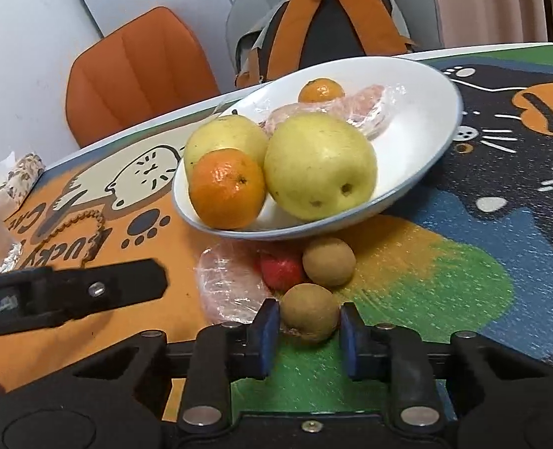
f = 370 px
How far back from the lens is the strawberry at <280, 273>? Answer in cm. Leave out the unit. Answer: 18.3
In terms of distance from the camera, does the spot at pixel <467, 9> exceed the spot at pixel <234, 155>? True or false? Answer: true
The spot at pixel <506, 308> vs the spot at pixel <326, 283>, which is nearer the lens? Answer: spot at pixel <506, 308>
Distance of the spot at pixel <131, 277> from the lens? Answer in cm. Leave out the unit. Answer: 15.2
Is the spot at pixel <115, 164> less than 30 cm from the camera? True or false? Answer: false
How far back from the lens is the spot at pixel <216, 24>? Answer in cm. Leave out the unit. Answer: 95.8
